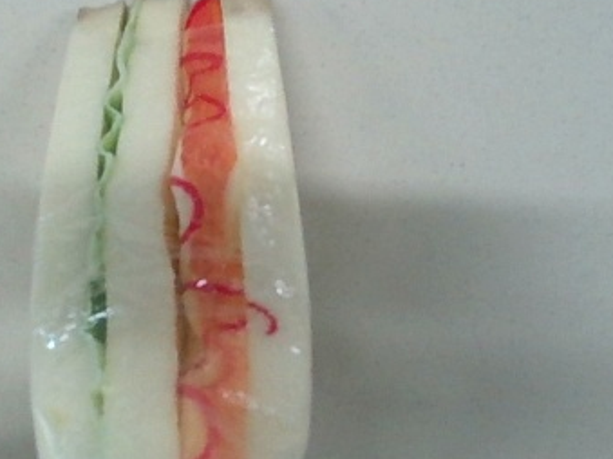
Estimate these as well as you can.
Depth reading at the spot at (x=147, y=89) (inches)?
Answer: 5.5
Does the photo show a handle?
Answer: Nope
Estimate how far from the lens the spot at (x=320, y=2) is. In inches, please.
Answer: 7.0
